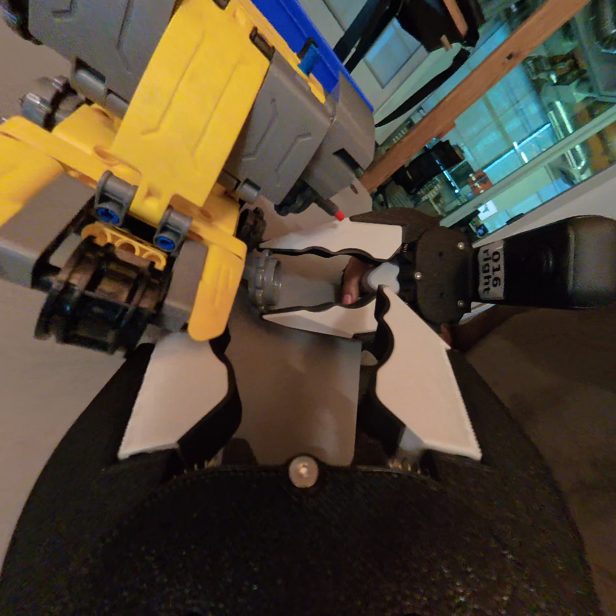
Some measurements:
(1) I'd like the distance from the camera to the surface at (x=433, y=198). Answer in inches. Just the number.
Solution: 163.7
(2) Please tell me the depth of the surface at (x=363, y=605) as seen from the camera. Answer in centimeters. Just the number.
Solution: 3.7
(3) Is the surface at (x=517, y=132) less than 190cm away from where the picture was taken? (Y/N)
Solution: N.
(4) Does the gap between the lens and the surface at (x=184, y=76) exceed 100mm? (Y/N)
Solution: N.
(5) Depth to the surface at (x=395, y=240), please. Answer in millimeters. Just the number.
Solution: 185
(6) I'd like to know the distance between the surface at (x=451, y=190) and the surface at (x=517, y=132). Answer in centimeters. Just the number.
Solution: 150.8
